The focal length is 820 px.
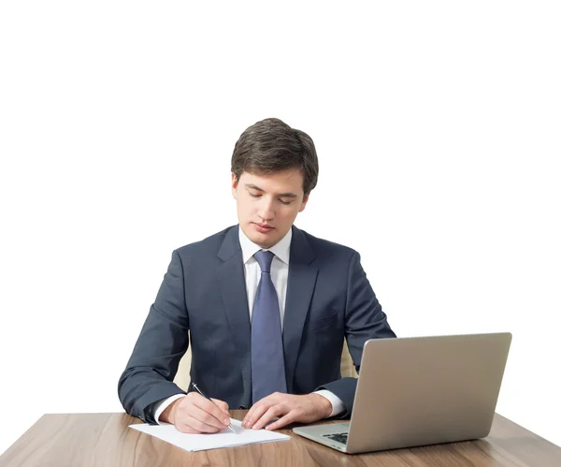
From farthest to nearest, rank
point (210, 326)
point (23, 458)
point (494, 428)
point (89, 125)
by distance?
point (89, 125) > point (210, 326) > point (494, 428) > point (23, 458)

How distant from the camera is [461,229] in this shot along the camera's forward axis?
4.34m

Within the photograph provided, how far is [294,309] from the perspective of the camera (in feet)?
8.61

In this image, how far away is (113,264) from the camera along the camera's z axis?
13.5 feet

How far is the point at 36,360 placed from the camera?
4.13 m

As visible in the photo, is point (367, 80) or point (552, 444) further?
point (367, 80)

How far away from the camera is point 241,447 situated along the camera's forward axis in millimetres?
1917

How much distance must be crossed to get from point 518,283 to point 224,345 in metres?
2.24

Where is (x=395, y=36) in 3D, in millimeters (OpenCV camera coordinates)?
(606, -1031, 4309)

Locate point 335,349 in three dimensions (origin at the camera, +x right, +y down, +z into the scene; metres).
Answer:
(0.18, 0.39, 2.73)

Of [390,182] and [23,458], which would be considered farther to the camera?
[390,182]

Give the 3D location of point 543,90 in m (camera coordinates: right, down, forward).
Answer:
(1.40, -0.76, 4.37)

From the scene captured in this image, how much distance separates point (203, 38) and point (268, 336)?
2.07 meters

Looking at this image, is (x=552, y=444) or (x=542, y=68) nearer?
(x=552, y=444)

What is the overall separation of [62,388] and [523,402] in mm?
2365

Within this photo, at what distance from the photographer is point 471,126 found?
14.2ft

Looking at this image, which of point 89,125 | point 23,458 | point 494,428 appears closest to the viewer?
point 23,458

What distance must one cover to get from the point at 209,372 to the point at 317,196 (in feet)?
5.52

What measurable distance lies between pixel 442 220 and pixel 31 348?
2.21m

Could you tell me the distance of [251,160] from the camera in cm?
251

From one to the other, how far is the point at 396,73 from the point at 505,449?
8.70 feet

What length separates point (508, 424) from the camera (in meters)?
2.29

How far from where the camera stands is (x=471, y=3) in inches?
171
